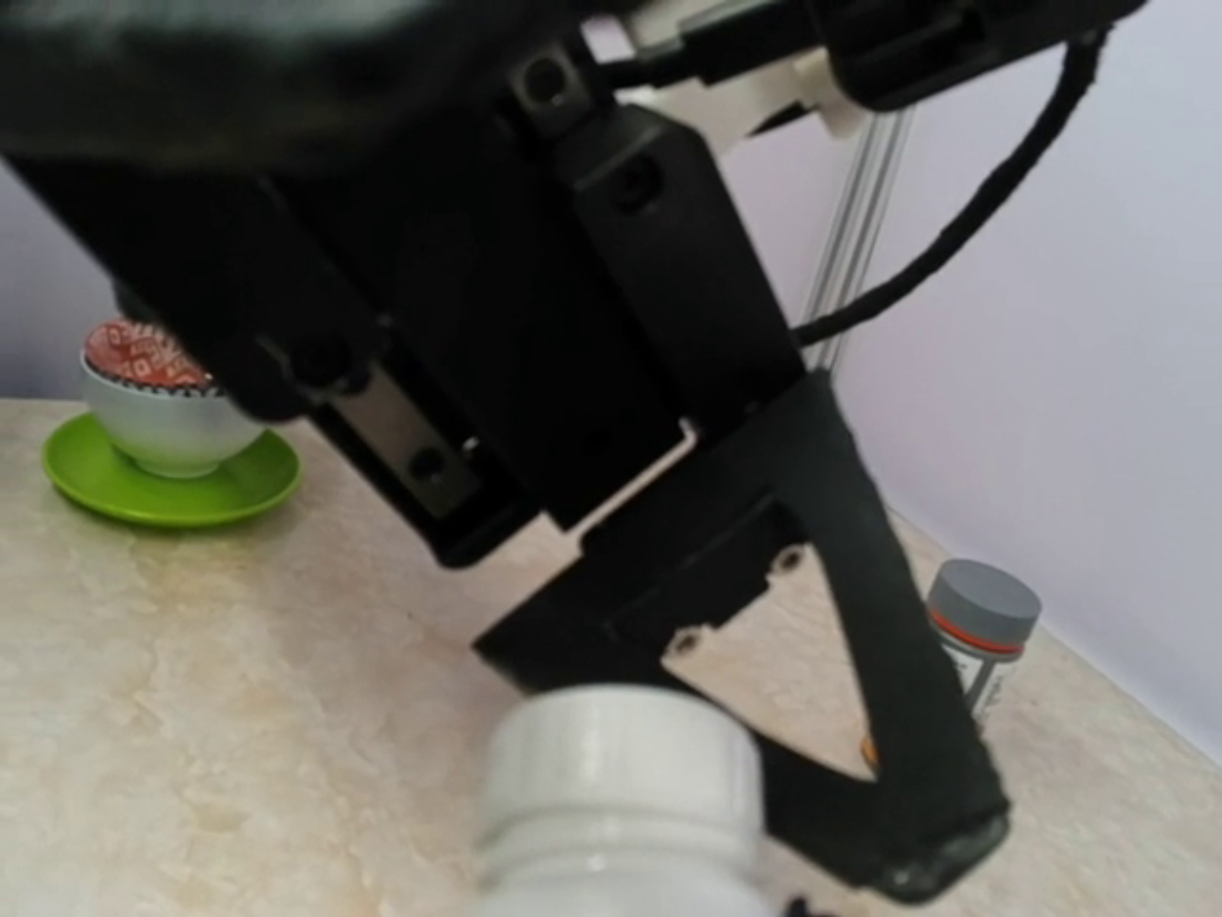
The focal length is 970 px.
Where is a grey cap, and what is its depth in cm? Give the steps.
Location: (978, 600)
Edge pixels: (938, 579), (1034, 627)
Size in the image = √((1034 − 938)² + (627 − 579)²) = 107 px
Physical size ≈ 4.8 cm
Distance = focal length × physical size ÷ size in the image = 970 × 4.8 ÷ 107 = 43.5 cm
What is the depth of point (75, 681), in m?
0.38
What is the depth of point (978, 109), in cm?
77.2
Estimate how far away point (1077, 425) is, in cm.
68.9
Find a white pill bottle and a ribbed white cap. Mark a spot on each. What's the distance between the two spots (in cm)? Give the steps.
White pill bottle: pixel (621, 807), depth ≈ 8.4 cm
Ribbed white cap: pixel (587, 749), depth ≈ 8.8 cm
Difference in the image plane ≈ 0.5 cm
Depth difference = 8.8 − 8.4 = 0.4 cm
Distance = √(difference in the image plane² + depth difference²) = √(0.5² + 0.4²) = 0.6 cm
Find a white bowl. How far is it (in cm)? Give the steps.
Location: (176, 434)
Edge pixels: (88, 406), (242, 451)
Size in the image = √((242 − 88)² + (451 − 406)²) = 160 px
Physical size ≈ 9.0 cm
Distance = focal length × physical size ÷ size in the image = 970 × 9.0 ÷ 160 = 54.6 cm
